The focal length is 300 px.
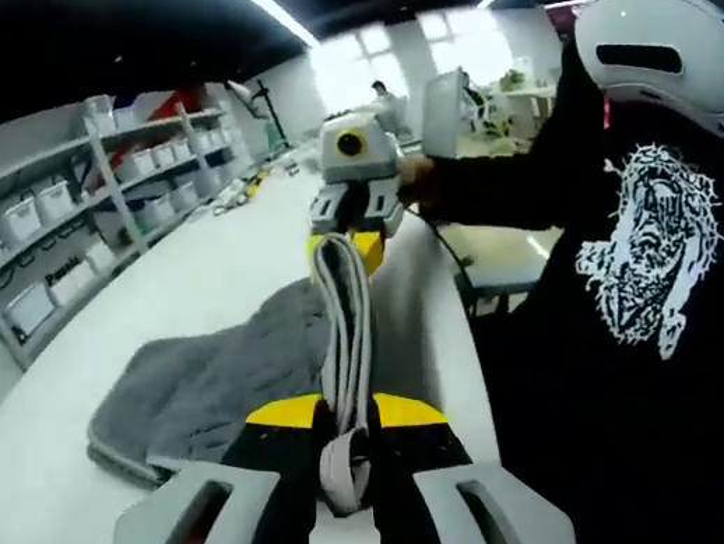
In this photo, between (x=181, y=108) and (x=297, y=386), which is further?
(x=181, y=108)

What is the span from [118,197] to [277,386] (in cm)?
270.8

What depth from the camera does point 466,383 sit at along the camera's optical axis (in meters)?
0.176

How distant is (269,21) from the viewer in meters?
3.091

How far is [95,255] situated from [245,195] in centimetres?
205.7

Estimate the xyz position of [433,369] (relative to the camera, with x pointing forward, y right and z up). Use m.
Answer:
(0.195, 0.051, -0.068)

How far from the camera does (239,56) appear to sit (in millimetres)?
3828

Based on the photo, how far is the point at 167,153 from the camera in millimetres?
2606

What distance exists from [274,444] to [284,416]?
16 mm

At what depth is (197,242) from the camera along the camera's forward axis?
827 mm

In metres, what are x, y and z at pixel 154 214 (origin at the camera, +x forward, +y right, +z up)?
(2.563, -2.200, 0.605)

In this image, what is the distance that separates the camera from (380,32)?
4.508 m

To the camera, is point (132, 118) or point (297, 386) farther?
point (132, 118)

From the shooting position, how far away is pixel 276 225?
648 mm

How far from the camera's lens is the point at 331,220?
11.67 inches

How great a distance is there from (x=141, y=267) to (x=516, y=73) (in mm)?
5498

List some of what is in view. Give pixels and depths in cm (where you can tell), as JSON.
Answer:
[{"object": "grey fluffy towel", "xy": [217, 385], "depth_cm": 23.3}, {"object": "grey shelves", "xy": [58, 210]}]

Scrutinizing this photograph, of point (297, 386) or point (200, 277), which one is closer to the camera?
point (297, 386)
